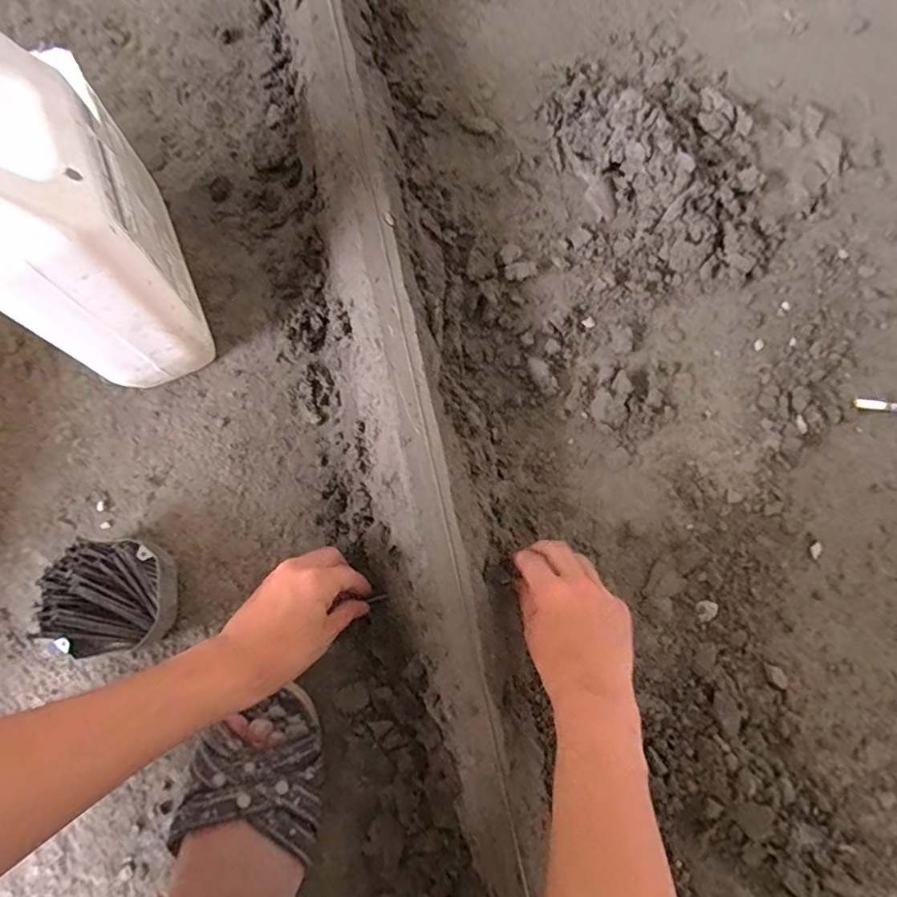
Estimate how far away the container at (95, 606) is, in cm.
46.2
